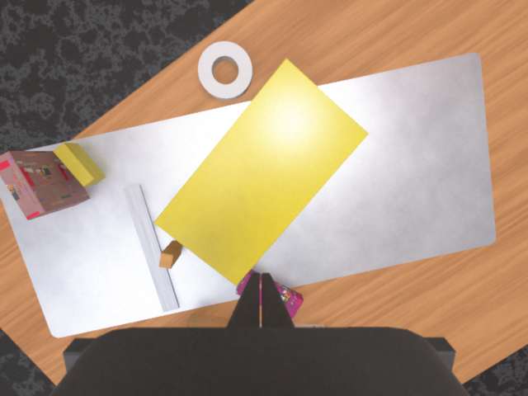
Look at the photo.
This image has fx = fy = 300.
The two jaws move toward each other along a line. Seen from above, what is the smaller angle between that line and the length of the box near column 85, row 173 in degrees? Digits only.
53
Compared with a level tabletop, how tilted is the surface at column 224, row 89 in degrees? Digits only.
0
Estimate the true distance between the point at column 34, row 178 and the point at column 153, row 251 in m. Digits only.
0.157
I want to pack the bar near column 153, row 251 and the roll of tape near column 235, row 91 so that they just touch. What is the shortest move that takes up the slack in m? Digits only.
0.147
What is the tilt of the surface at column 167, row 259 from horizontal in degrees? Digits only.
1
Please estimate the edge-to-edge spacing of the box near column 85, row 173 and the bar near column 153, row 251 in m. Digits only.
0.026
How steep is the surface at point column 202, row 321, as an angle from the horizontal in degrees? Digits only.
90
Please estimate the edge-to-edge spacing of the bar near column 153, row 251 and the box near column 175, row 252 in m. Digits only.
0.010
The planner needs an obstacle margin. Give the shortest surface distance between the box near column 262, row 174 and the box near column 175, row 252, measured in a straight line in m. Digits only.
0.013
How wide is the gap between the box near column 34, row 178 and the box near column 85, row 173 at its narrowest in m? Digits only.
0.005
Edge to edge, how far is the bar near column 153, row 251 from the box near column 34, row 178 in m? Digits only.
0.045
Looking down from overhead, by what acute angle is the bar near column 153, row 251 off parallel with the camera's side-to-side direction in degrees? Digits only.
76
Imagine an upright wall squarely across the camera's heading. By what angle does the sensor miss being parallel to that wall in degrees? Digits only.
80
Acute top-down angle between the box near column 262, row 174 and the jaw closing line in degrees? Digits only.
50
